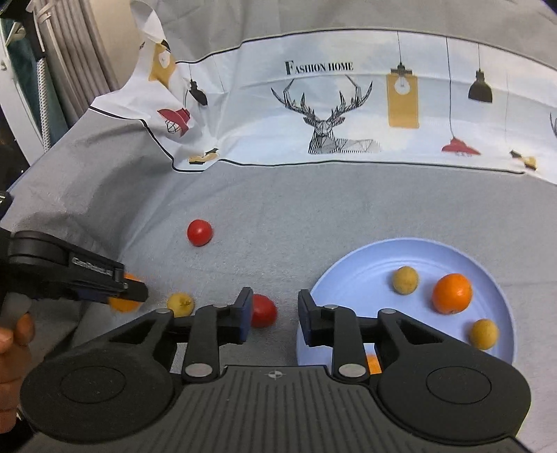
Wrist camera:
By my estimate, the small yellow fruit at column 405, row 279 is 22cm from the camera.
The red tomato at column 200, row 230 is roughly 3cm across.
The estimated depth of the pale blue plate at column 357, row 282 from the camera is 24cm.
